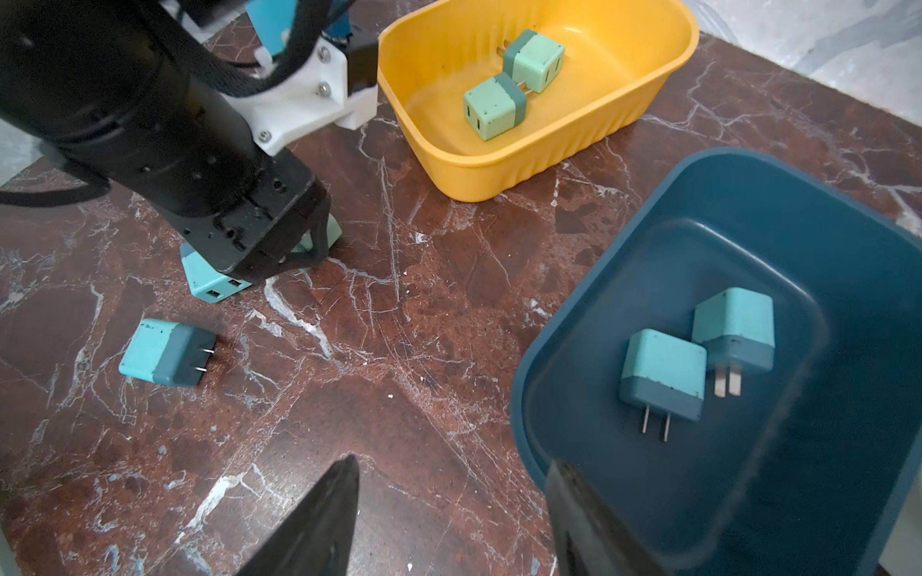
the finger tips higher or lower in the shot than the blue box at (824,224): Lower.
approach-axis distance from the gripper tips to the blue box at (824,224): 6 inches.
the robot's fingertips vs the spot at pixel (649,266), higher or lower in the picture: Lower.
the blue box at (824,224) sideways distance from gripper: Right: 9 inches.
